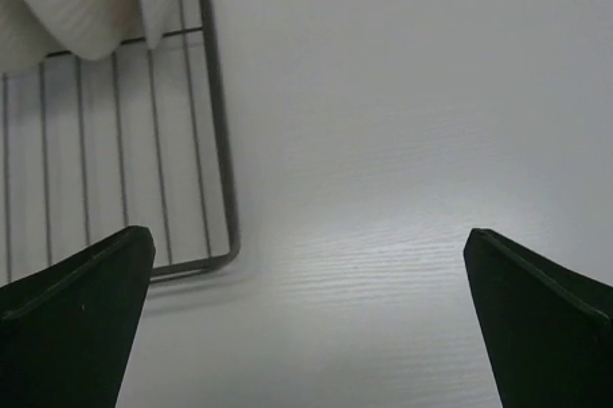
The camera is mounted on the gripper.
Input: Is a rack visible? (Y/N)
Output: Y
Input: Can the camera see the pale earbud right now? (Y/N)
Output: N
